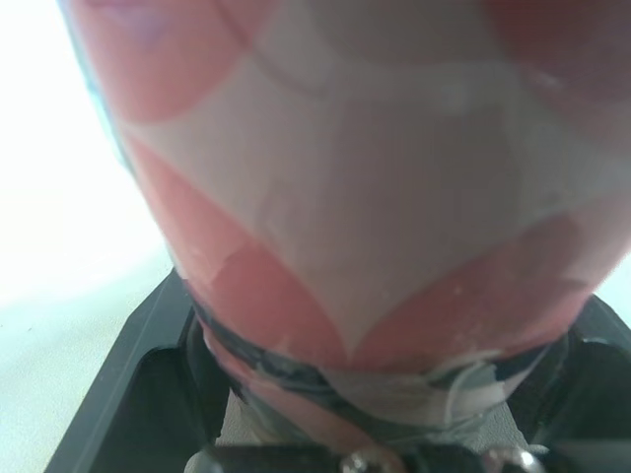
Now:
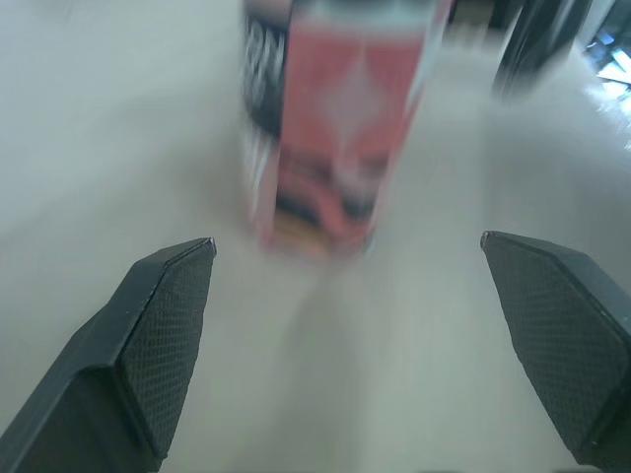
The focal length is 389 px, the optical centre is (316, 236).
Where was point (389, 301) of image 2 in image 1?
out of view
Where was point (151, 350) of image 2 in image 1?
on the gripper
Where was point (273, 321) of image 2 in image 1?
out of view
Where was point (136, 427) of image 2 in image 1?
on the gripper
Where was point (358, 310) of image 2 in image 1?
out of view
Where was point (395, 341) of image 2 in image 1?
out of view
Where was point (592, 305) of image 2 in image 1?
on the gripper
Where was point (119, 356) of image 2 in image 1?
on the gripper
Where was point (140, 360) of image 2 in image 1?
on the gripper
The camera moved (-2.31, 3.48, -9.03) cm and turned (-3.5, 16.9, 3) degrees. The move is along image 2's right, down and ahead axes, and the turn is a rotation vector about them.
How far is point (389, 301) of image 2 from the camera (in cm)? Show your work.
Match in image 1: out of view, so can't triangulate
Estimated depth ~ 15.5 cm
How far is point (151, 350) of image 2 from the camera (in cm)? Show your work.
Match in image 1: it moves with the camera, so can't triangulate
Estimated depth ~ 6.4 cm
